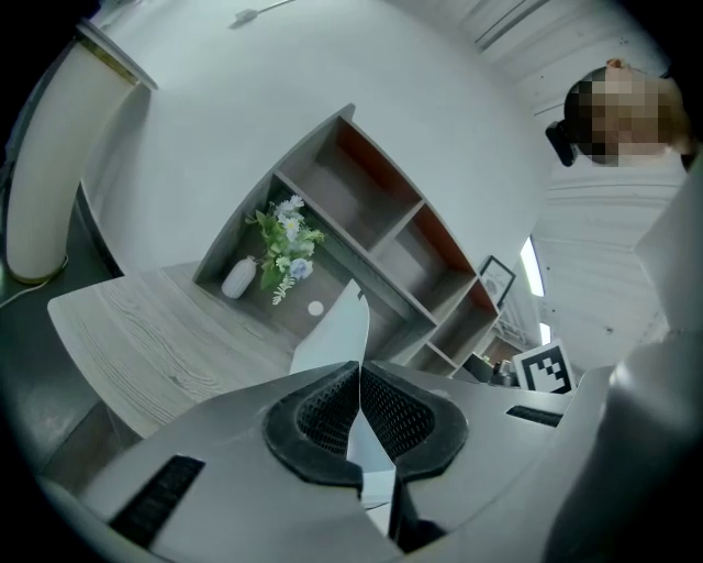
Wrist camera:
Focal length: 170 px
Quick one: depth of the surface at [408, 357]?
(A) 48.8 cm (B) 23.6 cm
(A) 48.8 cm
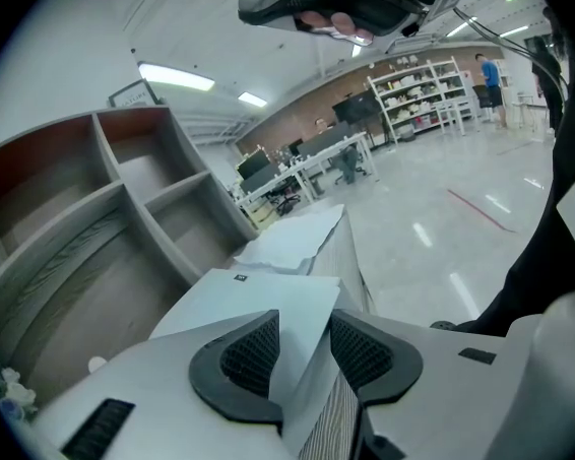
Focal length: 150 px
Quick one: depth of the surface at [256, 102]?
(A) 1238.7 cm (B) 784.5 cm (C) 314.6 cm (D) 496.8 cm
(C) 314.6 cm
